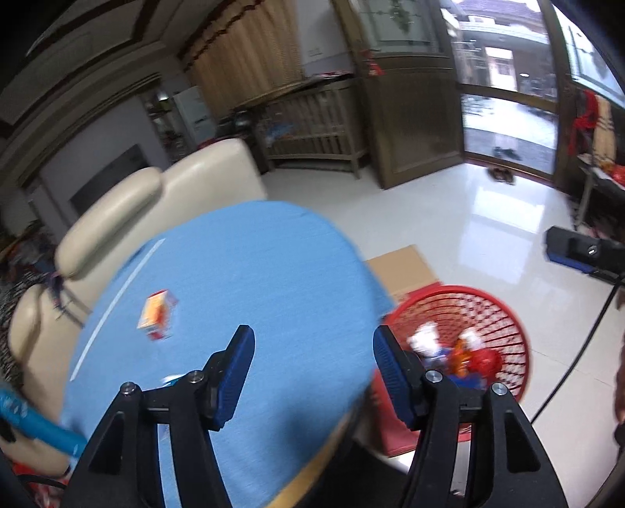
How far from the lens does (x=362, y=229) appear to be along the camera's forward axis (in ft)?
4.732

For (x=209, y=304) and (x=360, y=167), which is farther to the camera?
(x=360, y=167)

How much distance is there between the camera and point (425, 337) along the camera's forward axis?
361mm

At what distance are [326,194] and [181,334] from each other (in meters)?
1.709

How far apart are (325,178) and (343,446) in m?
2.170

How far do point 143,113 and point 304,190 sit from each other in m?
3.942

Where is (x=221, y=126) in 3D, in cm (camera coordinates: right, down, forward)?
(-154.6, -244.2, 339.3)

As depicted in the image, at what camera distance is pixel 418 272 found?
1.785 ft

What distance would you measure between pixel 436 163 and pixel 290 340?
1944mm

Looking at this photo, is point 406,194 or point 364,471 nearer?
point 364,471

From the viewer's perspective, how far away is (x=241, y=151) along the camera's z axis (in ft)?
2.857

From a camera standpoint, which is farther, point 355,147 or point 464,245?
point 355,147

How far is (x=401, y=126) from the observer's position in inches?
54.39

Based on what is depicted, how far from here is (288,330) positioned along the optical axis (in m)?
0.325

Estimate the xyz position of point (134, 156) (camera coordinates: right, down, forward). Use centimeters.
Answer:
(-323.9, -204.6, 315.4)

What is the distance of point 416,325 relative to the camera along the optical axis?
1.238ft

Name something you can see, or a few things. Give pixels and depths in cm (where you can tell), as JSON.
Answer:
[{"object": "red mesh basket", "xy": [504, 313]}, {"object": "glass door", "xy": [508, 117]}, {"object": "blue cloth-covered table", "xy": [249, 274], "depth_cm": 43.6}, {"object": "blue tube", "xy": [34, 422]}, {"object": "cream leather sofa", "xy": [156, 195], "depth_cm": 69.4}, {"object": "wooden crib", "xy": [312, 121], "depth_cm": 178.0}]

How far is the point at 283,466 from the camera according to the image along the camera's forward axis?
7.61 inches
